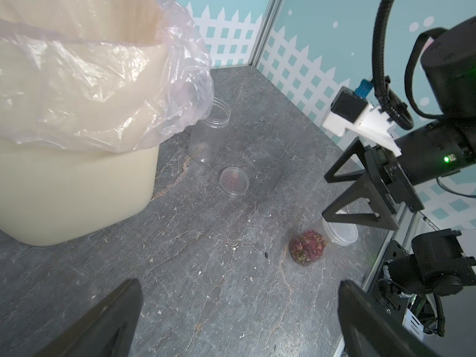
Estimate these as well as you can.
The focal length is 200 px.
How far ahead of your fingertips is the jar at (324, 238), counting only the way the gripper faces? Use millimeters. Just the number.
185
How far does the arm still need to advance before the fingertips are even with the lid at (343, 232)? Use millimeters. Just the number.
179
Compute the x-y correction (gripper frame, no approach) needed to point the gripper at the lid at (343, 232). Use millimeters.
right: 161, down: 125
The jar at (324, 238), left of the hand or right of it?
right
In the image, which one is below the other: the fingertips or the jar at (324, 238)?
the fingertips
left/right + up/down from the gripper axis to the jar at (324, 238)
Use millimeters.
right: 138, down: 140
